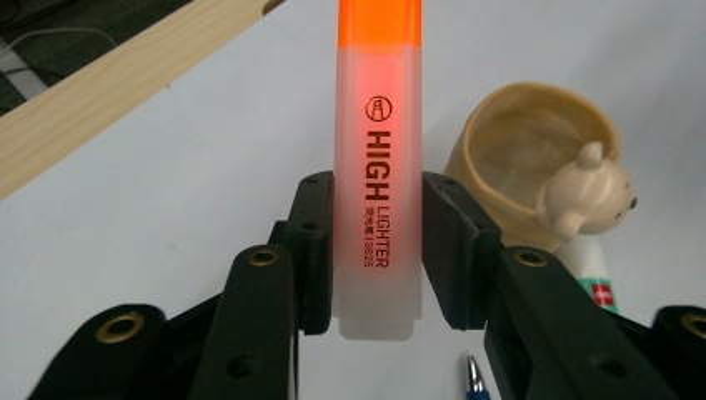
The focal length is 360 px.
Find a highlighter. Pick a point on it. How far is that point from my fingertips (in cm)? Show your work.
Where the fingertips would meet: at (383, 224), depth ≈ 11.4 cm
Highlighter: at (378, 67), depth ≈ 9.1 cm
Ahead = object depth - fingertip depth = 9.1 - 11.4 = -2.3 cm
Right of the fingertips ≈ -0.3 cm
Down from the fingertips ≈ -4.1 cm
Total distance = √(ahead² + right² + down²) = √((-2.3)² + (-0.3)² + (-4.1)²) = 4.7 cm
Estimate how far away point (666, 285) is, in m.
0.209
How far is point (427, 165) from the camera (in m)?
0.246
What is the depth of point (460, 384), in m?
0.184
